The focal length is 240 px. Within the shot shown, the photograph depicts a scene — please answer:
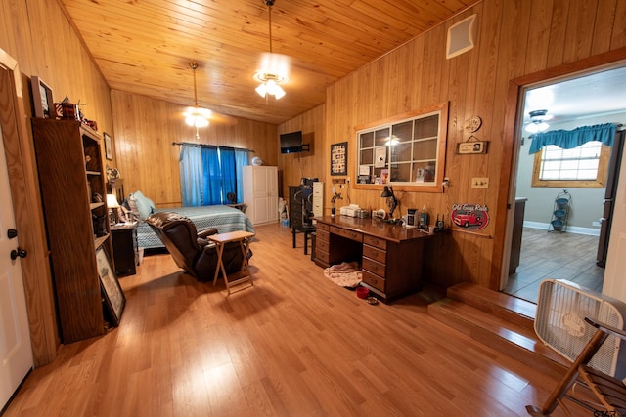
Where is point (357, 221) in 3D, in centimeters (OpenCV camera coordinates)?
(64, 18, 338)

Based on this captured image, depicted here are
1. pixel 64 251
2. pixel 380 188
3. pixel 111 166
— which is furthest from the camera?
pixel 111 166

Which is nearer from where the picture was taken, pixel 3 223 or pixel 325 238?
pixel 3 223

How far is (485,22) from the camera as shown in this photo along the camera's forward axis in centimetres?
223

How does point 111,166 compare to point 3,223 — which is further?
point 111,166

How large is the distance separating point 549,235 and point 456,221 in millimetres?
4102

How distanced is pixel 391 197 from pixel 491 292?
4.80 feet

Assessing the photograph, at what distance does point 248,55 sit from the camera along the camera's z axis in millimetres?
3248

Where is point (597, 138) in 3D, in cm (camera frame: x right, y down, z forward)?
(574, -142, 479)

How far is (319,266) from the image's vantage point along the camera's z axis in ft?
11.9

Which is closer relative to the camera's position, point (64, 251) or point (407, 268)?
point (64, 251)

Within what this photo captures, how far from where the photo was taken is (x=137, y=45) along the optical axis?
304 centimetres

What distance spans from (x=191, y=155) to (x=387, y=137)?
4.76m

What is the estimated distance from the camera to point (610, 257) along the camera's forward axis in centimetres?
164

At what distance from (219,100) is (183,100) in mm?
924

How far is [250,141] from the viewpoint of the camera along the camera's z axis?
22.4ft

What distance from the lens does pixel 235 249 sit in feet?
10.4

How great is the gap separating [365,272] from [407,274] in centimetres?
46

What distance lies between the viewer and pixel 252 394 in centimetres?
148

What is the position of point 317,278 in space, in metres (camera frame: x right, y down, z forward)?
(0.06, 0.95, 3.18)

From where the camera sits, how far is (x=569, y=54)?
71.1 inches

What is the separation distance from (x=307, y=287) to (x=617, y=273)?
2.55 metres

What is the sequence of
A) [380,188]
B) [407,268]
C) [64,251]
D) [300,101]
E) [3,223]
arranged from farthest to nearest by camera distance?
[300,101] → [380,188] → [407,268] → [64,251] → [3,223]
